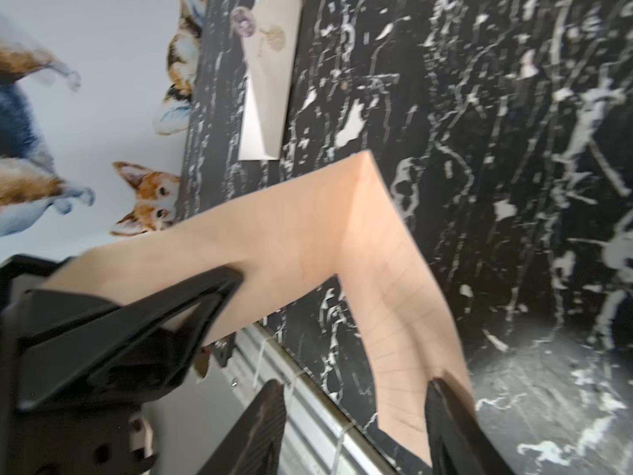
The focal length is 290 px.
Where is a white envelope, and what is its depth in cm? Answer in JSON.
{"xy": [277, 9], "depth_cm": 31.0}
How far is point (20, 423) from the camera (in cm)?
9.4
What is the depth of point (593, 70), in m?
0.144
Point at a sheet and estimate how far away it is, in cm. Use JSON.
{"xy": [320, 226], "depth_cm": 13.6}
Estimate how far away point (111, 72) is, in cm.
53.3
